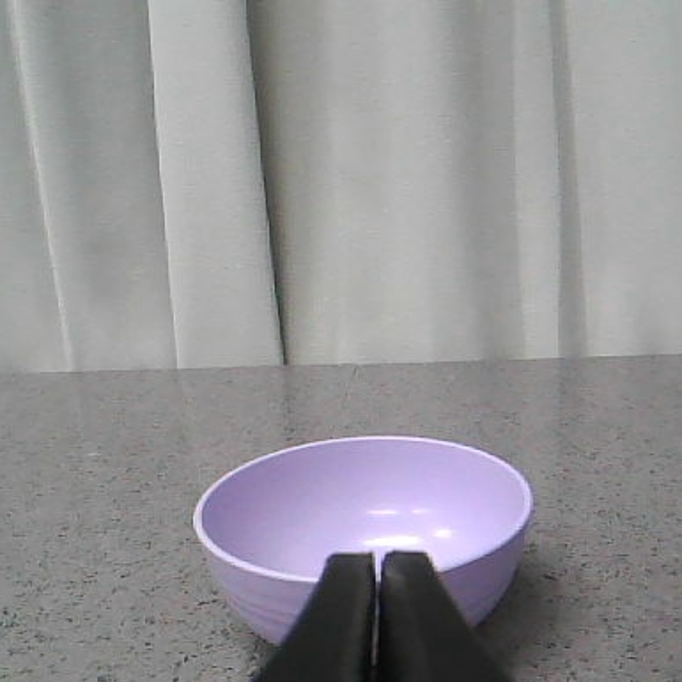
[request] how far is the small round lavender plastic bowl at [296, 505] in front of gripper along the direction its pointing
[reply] The small round lavender plastic bowl at [296, 505]: 25.4 cm.
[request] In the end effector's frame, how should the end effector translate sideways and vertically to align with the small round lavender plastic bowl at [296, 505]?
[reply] To line the gripper up with the small round lavender plastic bowl at [296, 505] in its own frame, it should move 3.5 cm left and 11.9 cm down.
